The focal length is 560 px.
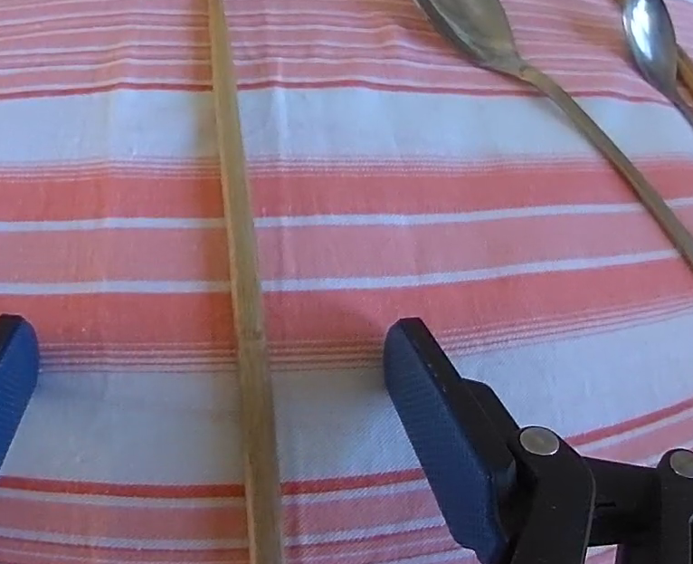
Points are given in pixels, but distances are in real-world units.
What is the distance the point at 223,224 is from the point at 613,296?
109 mm

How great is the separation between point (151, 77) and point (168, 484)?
11.2cm

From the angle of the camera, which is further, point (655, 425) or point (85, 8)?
point (85, 8)

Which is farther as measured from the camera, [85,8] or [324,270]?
[85,8]

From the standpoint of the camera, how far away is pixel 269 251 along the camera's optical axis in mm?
131

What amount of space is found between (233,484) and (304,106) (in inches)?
4.00

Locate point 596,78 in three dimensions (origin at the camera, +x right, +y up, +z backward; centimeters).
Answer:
(9.9, 7.0, -18.7)

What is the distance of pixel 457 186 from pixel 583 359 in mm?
58

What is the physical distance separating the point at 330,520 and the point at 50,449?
59mm

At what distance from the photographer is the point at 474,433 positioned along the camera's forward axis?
0.283 feet

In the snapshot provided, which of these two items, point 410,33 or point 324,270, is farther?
point 410,33

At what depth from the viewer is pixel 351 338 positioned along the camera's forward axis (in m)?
0.126

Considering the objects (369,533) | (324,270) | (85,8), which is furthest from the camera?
(85,8)

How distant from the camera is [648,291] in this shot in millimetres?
150

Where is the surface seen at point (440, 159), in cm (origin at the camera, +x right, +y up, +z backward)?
(2.7, 3.3, -15.4)

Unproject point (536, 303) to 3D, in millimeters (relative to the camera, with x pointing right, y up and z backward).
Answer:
(50, -7, -140)

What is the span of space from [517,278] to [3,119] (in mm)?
148

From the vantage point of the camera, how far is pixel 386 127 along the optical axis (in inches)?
6.09

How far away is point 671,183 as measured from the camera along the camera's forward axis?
0.172m

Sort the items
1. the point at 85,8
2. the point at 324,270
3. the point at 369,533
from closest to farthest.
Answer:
the point at 369,533 → the point at 324,270 → the point at 85,8

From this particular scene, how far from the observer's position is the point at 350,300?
0.426 ft

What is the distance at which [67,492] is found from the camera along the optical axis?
0.097m

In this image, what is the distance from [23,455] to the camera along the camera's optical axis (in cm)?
9.7
